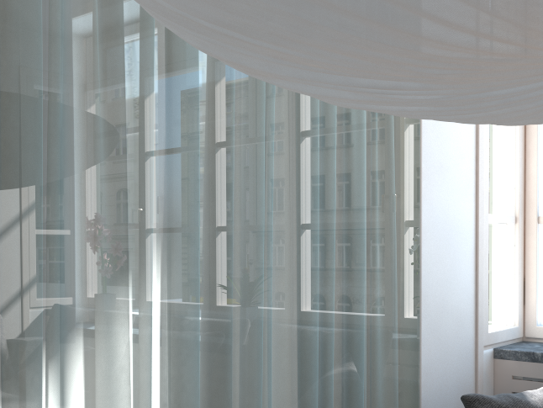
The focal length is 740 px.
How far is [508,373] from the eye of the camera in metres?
3.09

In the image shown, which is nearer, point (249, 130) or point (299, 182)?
point (249, 130)

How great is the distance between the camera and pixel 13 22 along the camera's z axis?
1518 millimetres

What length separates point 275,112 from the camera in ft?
6.92

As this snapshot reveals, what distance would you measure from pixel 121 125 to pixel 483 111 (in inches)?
34.5

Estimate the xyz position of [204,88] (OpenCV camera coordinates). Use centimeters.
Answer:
(-17, -29, 191)

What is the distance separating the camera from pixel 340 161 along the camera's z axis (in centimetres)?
234

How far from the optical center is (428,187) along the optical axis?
2.75m

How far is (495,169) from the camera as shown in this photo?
35328 millimetres

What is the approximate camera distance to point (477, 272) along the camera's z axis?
3.02 meters

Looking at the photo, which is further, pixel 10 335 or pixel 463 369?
pixel 463 369

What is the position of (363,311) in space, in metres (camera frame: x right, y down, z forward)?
(0.30, 0.35, 2.40)

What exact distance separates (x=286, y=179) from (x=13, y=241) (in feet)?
2.82

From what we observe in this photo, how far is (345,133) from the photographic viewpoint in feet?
7.75

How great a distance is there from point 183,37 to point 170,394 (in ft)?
3.28

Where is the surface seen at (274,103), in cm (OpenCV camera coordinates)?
(1, -28, 211)

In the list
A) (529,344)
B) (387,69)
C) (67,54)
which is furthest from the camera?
(529,344)

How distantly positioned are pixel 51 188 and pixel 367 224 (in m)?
1.17

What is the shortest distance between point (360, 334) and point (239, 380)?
0.57 m

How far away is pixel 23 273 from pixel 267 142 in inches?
32.2

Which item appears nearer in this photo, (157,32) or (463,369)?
(157,32)

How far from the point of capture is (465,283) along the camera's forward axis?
296 centimetres

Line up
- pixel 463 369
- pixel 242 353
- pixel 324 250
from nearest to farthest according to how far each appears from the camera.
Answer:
pixel 242 353
pixel 324 250
pixel 463 369
